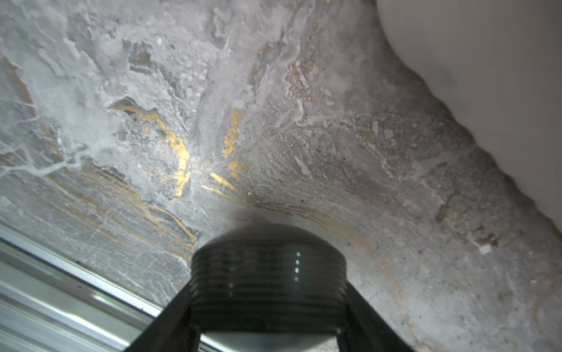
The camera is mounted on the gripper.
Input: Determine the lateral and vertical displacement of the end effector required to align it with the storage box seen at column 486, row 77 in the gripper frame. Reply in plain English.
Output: Needs 95 millimeters right and 85 millimeters up to point at the storage box seen at column 486, row 77.
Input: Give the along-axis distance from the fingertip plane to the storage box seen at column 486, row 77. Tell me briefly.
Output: Roughly 33 millimeters.
